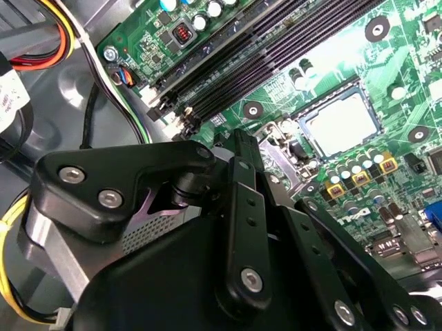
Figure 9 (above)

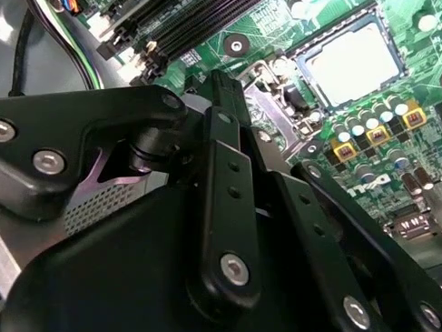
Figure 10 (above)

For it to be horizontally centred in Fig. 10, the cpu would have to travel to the left.
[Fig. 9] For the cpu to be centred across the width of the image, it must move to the left.
